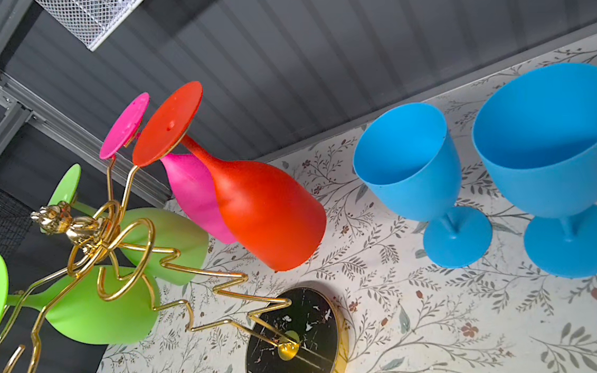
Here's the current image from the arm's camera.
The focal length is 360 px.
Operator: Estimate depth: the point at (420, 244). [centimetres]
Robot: about 43.5 cm
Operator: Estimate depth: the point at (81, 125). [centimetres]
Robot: about 86.2 cm
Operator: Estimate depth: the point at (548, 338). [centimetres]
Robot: about 30.7 cm
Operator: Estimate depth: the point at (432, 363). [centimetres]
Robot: about 35.2 cm
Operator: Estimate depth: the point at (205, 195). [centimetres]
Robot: about 38.5 cm
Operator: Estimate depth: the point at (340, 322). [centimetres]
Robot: about 42.5 cm
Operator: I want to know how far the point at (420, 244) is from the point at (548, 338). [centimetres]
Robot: about 15.7 cm
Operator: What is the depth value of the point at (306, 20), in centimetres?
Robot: about 55.1 cm
